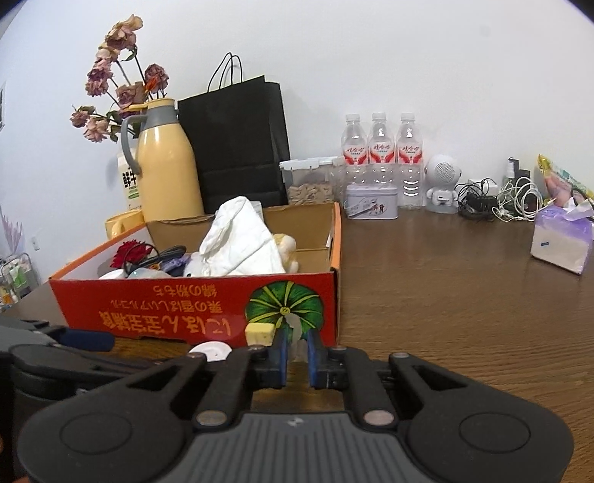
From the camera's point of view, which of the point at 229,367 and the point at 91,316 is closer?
the point at 229,367

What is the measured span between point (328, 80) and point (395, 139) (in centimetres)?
21.5

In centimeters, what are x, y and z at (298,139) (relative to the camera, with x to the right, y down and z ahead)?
(0.5, -25.4, 67.6)

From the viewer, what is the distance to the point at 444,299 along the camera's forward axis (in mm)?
262

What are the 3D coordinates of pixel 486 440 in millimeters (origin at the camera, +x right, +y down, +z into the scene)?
(39, 39, 37)

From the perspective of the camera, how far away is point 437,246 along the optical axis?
1.292 ft

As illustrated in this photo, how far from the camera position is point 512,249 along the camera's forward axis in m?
0.35

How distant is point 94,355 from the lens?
113 millimetres

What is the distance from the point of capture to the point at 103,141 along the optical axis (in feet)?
2.66

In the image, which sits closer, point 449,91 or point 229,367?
point 229,367

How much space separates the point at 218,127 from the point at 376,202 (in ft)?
1.28

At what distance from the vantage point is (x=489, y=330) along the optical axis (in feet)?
0.66

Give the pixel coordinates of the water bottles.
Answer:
(380, 156)

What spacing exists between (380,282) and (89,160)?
1110 millimetres

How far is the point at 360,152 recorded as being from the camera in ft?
1.99

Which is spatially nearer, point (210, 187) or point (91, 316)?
point (91, 316)

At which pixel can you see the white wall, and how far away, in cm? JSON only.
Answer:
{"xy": [411, 68], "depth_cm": 54.6}

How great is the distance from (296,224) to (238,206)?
0.14 m

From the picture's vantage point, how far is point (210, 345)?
0.706 feet
